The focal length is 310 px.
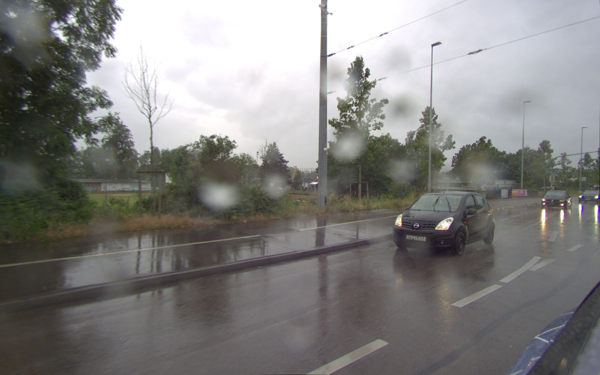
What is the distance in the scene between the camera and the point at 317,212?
14.0m

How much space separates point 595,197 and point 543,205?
51.2ft

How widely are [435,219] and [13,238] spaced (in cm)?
969

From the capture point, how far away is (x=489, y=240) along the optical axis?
8.51 meters

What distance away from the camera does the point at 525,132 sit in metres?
40.3

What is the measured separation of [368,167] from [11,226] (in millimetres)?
55747

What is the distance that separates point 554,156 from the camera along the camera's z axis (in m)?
48.2

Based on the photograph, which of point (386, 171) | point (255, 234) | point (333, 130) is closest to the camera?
point (255, 234)

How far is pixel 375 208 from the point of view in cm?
1752

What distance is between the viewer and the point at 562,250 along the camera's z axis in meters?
7.51

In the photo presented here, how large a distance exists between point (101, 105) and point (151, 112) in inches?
114

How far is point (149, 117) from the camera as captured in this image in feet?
32.3

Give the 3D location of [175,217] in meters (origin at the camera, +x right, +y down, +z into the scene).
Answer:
(-3.83, 1.01, 9.86)

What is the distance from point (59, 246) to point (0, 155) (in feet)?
9.53

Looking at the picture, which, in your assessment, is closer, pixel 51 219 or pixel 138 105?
pixel 51 219

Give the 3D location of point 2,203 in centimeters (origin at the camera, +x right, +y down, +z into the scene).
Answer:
(-693, 46, 734)

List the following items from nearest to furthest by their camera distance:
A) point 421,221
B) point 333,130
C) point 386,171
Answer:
point 421,221 < point 333,130 < point 386,171

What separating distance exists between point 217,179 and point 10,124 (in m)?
5.49

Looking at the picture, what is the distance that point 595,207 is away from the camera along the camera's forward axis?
1387 inches

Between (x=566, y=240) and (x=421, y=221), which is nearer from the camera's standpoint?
(x=421, y=221)

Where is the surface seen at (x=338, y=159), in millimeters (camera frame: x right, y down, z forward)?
(8876, -4899, 64207)

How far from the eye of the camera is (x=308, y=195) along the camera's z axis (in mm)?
13828
